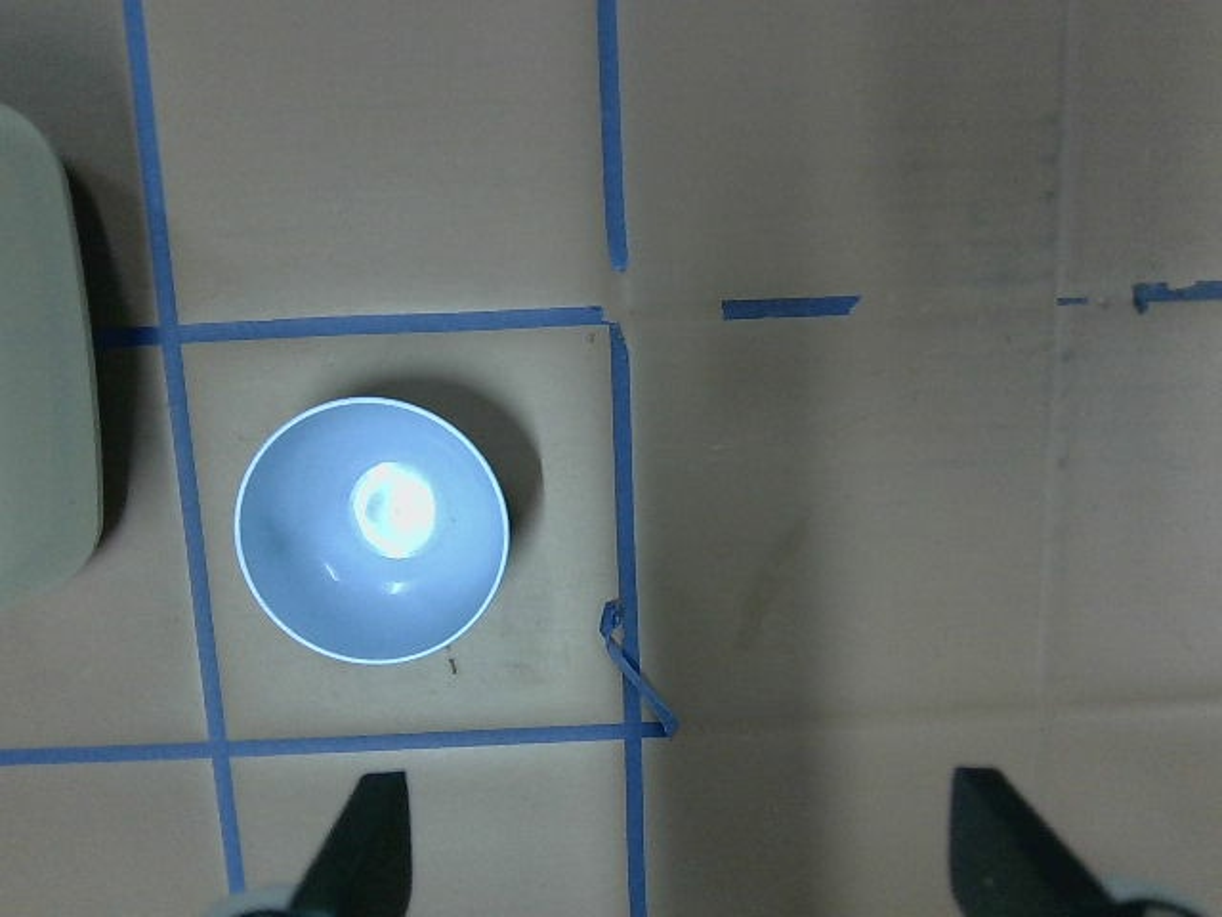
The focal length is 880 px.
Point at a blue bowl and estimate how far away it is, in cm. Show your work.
Position in the image: (371, 520)
Endpoints: (235, 530), (506, 530)
Apparent span = 506 - 235 = 271 px
Real span ~ 13.6 cm
Depth = focal length * real span / apparent span = 880 * 13.6 / 271 = 44.2 cm
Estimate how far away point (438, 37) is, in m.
0.45
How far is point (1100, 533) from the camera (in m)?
0.50
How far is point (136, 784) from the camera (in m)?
0.52
